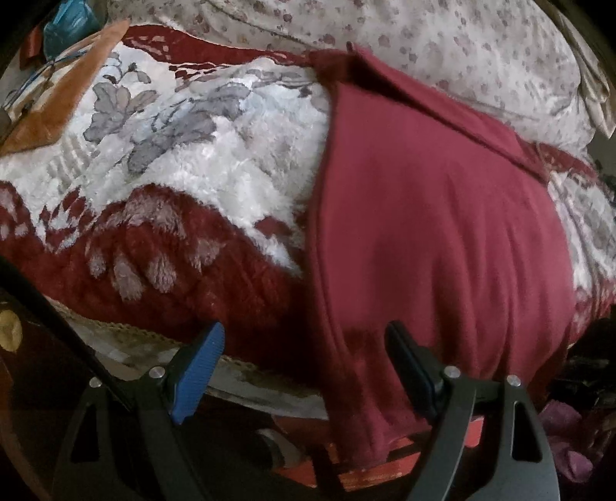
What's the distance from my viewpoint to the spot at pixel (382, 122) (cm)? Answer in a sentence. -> The camera is separated from the spot at pixel (382, 122) by 17.9 cm.
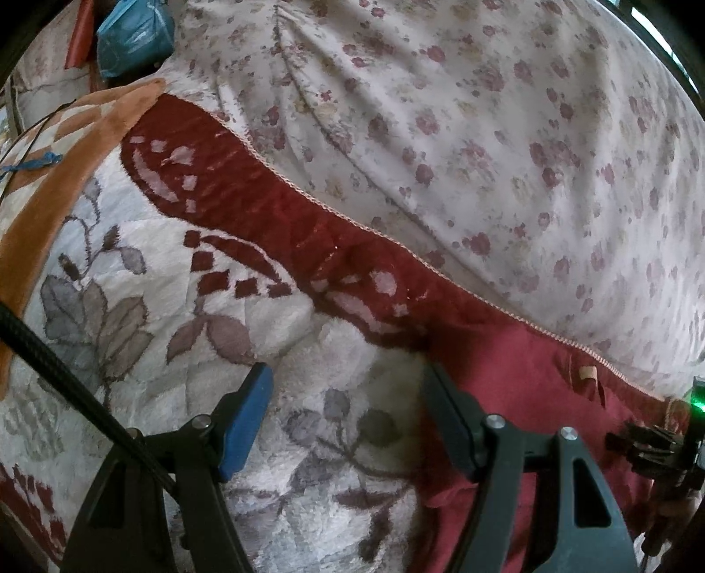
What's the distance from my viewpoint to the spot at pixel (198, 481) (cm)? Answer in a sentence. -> The camera is separated from the spot at pixel (198, 481) by 4.8 cm.
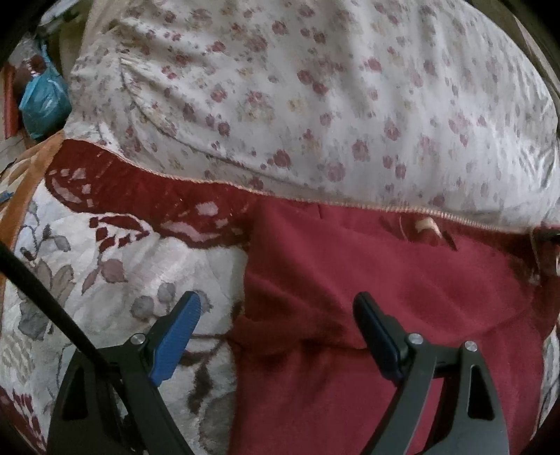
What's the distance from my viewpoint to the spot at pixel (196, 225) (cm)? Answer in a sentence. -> The camera is separated from the spot at pixel (196, 225) by 22.5 cm.
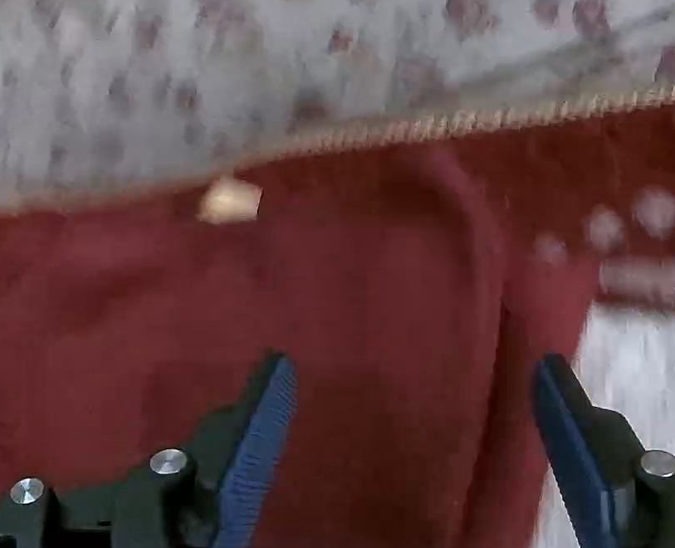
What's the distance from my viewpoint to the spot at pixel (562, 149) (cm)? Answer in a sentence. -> The camera is separated from the spot at pixel (562, 149) by 24.6 cm.
